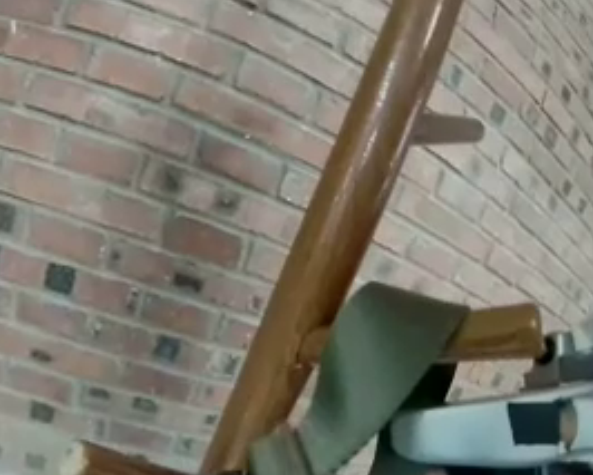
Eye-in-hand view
Find the coat rack. Give the pixel, then the depth in mm.
(384, 128), 145 mm
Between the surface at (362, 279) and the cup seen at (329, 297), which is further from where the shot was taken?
not in frame
From the camera, how far is the surface at (103, 291), in mm? Digits only.
419
